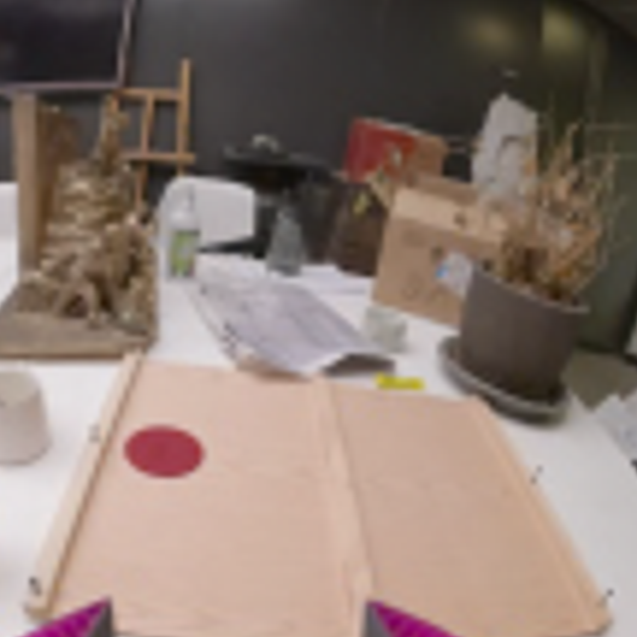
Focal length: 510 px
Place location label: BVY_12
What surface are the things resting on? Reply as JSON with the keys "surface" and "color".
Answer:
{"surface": "table", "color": "white"}
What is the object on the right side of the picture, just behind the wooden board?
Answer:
A potted plant with dry stems
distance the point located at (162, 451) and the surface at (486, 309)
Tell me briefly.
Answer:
About 56 cm.
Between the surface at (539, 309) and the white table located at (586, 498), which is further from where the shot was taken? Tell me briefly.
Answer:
the surface at (539, 309)
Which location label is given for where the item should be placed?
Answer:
BVY_12
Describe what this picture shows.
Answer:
A light wooden board with a red circle on it lies on a cluttered white table, with papers, a dry potted plant, a cardboard box and a bottle behind it, and the purple tips of a gripper at the bottom edge.
